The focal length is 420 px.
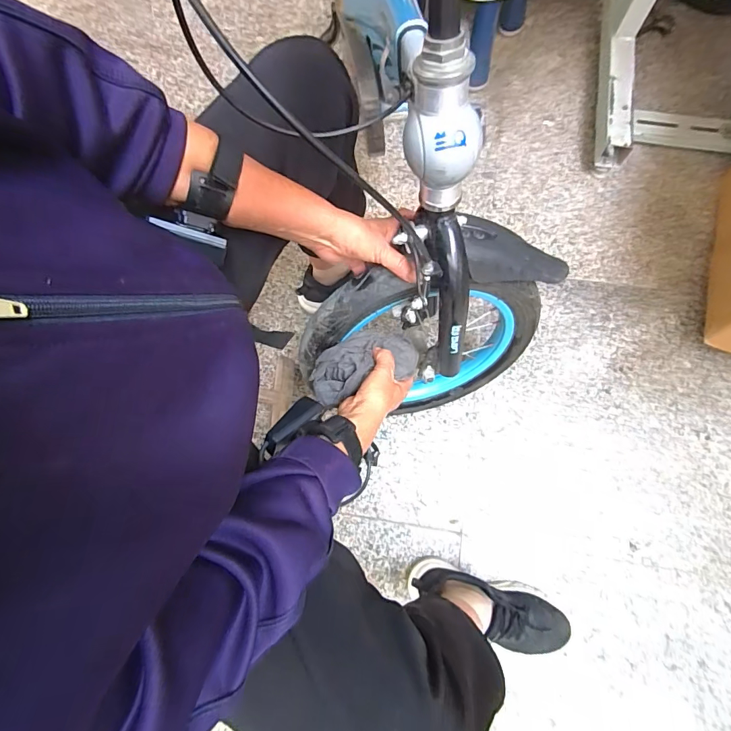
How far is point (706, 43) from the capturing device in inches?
36.07

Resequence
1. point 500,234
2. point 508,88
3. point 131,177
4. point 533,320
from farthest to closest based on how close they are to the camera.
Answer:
point 508,88 > point 533,320 > point 500,234 > point 131,177

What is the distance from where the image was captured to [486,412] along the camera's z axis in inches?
29.35

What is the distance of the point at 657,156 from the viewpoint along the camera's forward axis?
0.856 metres

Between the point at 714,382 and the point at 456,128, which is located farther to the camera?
the point at 714,382

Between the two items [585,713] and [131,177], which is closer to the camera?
[131,177]

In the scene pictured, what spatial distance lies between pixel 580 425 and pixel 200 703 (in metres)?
0.693

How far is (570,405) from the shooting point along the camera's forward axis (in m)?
0.743

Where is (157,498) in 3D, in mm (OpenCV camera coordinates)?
(-95, 61, 190)

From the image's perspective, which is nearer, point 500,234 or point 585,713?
point 500,234

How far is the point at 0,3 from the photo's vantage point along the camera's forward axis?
21.2 cm

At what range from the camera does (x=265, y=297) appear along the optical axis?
0.818 m

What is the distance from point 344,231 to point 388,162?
0.564 metres

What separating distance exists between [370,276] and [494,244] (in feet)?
0.456

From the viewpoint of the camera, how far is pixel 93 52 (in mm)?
265

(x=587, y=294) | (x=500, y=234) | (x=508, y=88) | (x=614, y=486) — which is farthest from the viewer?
(x=508, y=88)

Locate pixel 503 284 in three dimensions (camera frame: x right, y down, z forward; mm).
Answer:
(162, -96, 490)

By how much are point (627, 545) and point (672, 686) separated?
19.6 cm

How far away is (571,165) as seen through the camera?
86.6cm

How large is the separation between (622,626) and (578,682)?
0.350 ft

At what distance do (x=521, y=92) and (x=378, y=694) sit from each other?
1094 mm

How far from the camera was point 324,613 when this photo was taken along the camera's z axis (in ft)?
1.054

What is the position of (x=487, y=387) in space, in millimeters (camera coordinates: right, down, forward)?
(222, 40, 758)
